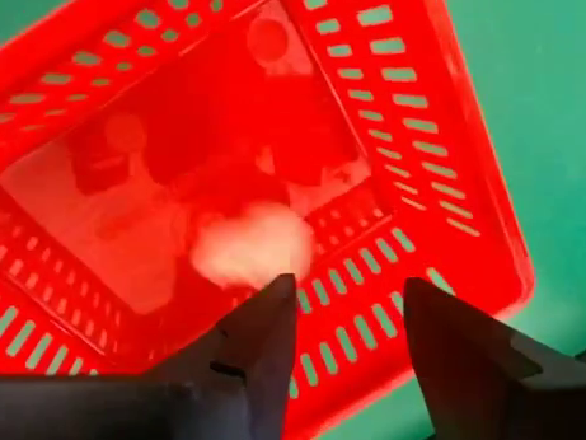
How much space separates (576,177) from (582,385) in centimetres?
13.7

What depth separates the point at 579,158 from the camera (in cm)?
15.4

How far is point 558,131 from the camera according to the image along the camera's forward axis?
0.149m

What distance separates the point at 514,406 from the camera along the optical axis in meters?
0.061

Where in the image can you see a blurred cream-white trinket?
(251,244)

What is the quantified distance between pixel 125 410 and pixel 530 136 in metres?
0.157

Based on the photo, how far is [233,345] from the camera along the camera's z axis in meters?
0.070

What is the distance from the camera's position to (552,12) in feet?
0.430

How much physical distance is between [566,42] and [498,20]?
0.094 feet

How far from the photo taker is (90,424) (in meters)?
0.036

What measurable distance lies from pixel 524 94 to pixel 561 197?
4.6cm

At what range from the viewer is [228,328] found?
2.98 inches

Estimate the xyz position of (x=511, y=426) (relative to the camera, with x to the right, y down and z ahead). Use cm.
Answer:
(3.4, 3.3, 6.3)

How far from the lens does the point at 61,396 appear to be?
0.036 metres

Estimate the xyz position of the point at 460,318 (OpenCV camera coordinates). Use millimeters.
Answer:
(33, 20, 80)
